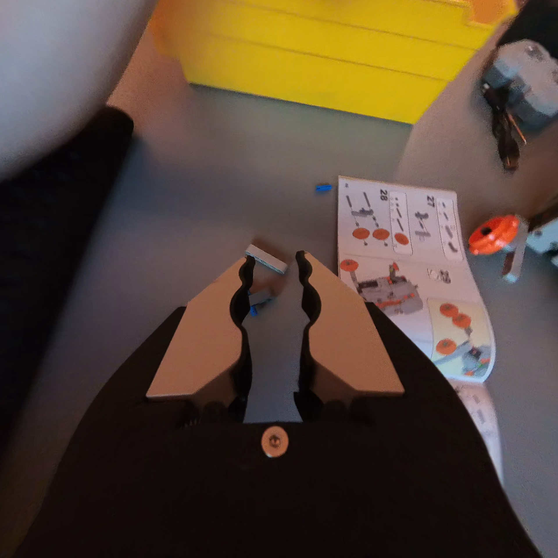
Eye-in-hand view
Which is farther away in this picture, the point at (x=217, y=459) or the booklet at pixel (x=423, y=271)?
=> the booklet at pixel (x=423, y=271)
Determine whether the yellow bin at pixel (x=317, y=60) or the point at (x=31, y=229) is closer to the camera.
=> the point at (x=31, y=229)
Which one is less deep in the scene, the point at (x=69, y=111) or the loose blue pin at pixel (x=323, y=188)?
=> the point at (x=69, y=111)
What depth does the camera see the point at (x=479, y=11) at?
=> around 20.2 centimetres
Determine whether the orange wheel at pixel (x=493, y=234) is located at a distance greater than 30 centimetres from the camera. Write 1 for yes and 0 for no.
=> 0
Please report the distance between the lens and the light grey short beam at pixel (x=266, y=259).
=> around 20.1 centimetres
